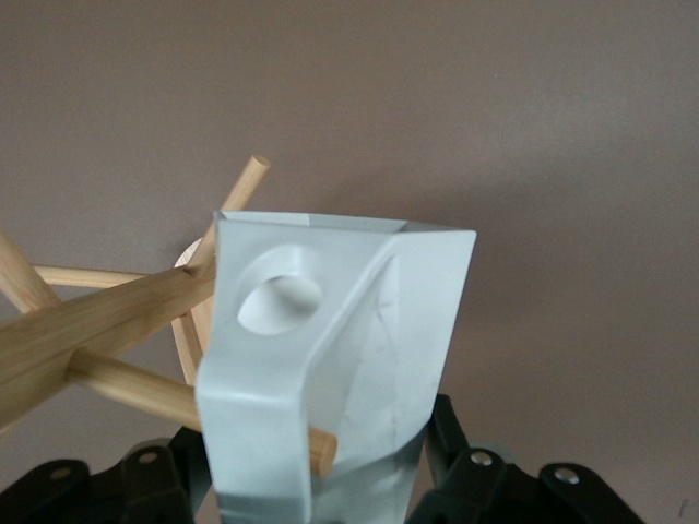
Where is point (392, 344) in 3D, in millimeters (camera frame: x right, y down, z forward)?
(11, 22, 121)

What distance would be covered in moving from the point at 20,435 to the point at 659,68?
656 mm

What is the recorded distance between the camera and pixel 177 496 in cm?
9.0

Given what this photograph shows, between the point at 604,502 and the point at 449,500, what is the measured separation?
0.036 meters

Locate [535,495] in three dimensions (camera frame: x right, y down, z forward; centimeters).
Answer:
(4.5, 5.7, 10.4)

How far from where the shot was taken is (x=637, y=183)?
382mm

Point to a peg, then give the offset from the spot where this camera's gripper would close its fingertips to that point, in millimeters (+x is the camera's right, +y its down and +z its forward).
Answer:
(165,389), offset (-39, -30, -53)

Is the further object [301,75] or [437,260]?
[301,75]

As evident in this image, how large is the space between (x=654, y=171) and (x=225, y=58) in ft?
1.287

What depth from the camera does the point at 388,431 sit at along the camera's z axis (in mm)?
131

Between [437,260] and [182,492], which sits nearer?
[182,492]

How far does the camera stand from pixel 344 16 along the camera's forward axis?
1.156 ft

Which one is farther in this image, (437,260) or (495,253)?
(495,253)

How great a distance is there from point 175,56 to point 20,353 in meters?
0.320

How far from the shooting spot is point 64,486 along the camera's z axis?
98 millimetres

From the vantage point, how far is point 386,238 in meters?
0.112

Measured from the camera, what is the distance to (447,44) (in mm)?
359

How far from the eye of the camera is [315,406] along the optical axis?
0.341 feet
